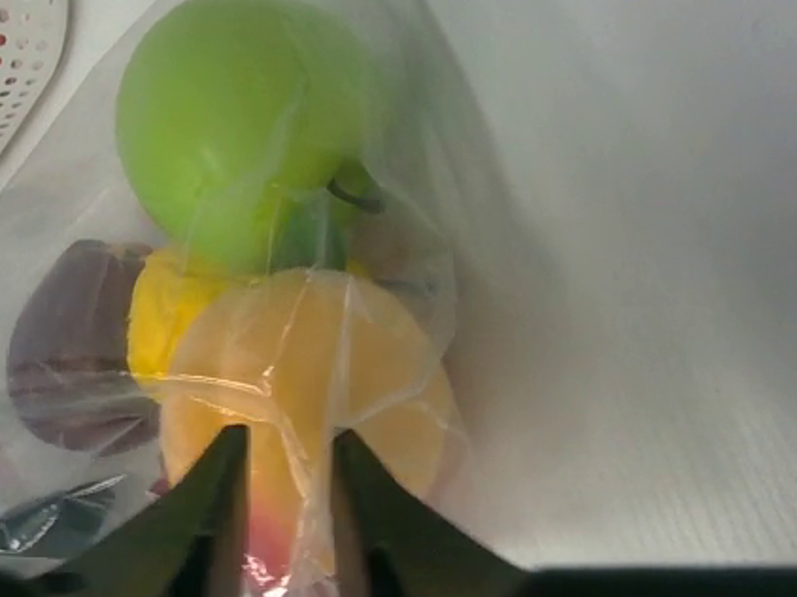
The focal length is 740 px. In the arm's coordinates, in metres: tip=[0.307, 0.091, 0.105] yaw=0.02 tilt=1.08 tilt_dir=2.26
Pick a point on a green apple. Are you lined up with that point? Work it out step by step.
Green apple: pixel (254, 101)
Going straight down, the gripper lands at: (294, 441)
Error right in the image ≈ -0.037 m
Error up in the image ≈ 0.076 m
Image right, in the arm's axes = (cos(yaw), sin(yaw)) = (cos(0.02), sin(0.02)) = (1.000, 0.020)
Image up, in the arm's axes = (-sin(yaw), cos(yaw)) = (-0.020, 1.000)
Move = error right · image right + error up · image up = -0.037 · (1.000, 0.020) + 0.076 · (-0.020, 1.000) = (-0.039, 0.075) m
New position = tip + move = (0.307, 0.091) + (-0.039, 0.075) = (0.268, 0.166) m
Length of the move = √((-0.039)² + 0.075²) = 0.085 m
Lined up (within 0.02 m)? 0.085 ≥ 0.02, so no
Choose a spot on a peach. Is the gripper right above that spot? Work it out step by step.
Peach: pixel (303, 356)
Going straight down, the gripper lands at: (294, 441)
Error right in the image ≈ -0.005 m
Error up in the image ≈ 0.016 m
Image right, in the arm's axes = (cos(yaw), sin(yaw)) = (cos(0.02), sin(0.02)) = (1.000, 0.020)
Image up, in the arm's axes = (-sin(yaw), cos(yaw)) = (-0.020, 1.000)
Move = error right · image right + error up · image up = -0.005 · (1.000, 0.020) + 0.016 · (-0.020, 1.000) = (-0.005, 0.016) m
New position = tip + move = (0.307, 0.091) + (-0.005, 0.016) = (0.302, 0.107) m
Length of the move = √((-0.005)² + 0.016²) = 0.017 m
Lined up (within 0.02 m)? 0.017 < 0.02, so yes
